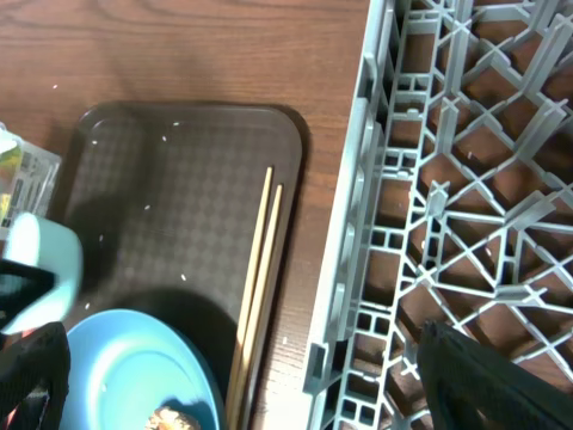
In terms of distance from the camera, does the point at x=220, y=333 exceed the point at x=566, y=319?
yes

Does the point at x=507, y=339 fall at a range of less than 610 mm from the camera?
yes

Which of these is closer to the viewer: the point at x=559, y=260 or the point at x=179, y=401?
the point at x=559, y=260

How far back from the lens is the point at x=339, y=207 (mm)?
about 249 mm

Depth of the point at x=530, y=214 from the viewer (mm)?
about 260 mm

